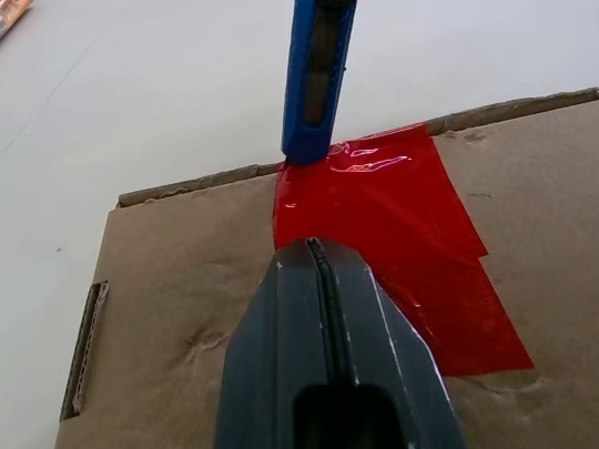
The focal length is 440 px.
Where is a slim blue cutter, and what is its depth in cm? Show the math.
Position in the image: (316, 58)
Edges: (288, 58), (343, 63)
Size in the image = √((343 - 288)² + (63 - 58)²) = 55 px
Physical size ≈ 1.3 cm
Depth = focal length × physical size / size in the image = 440 × 1.3 / 55 = 10.4 cm
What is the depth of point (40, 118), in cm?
29.5
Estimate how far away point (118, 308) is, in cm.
10.9
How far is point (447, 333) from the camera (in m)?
0.08
